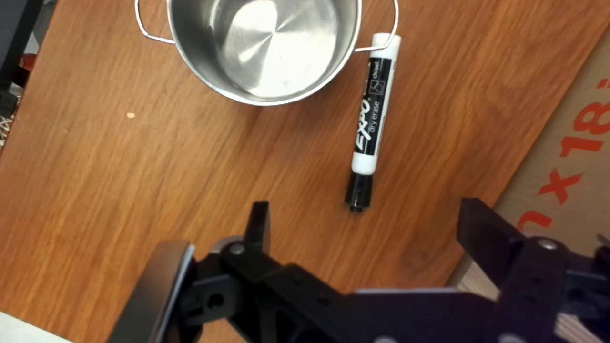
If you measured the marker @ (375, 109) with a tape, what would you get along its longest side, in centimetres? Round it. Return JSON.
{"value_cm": 12}
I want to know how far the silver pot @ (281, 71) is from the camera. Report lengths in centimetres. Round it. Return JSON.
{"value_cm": 24}
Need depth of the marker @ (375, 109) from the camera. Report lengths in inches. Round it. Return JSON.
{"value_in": 9}
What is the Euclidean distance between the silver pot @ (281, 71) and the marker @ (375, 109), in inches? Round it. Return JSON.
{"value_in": 3}
